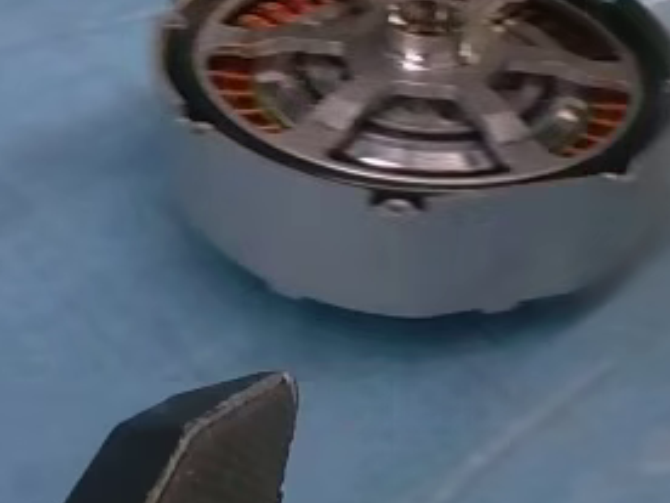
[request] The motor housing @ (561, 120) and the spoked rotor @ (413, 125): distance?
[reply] 2.5 cm
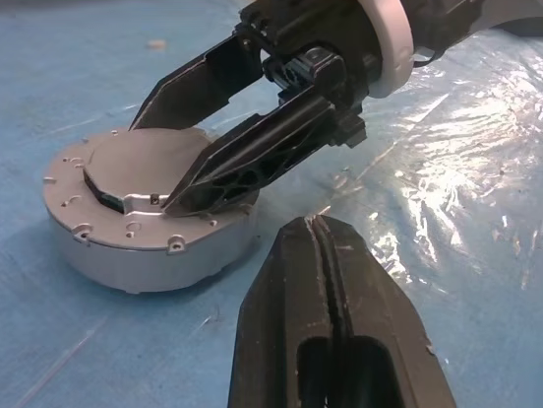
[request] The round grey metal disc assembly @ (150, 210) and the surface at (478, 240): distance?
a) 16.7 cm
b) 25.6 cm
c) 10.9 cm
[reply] a
